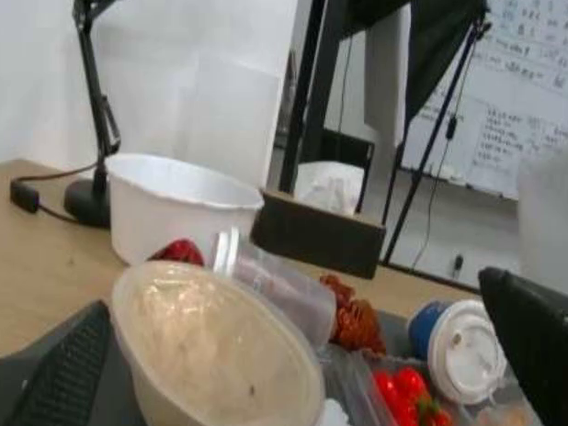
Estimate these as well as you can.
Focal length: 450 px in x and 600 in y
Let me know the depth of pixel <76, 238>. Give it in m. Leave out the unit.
0.574
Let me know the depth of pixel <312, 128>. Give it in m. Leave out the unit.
0.983
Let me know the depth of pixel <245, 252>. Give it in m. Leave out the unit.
0.450
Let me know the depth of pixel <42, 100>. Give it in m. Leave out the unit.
0.815
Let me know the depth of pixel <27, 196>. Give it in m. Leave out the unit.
0.609
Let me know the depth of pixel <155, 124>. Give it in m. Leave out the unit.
0.830
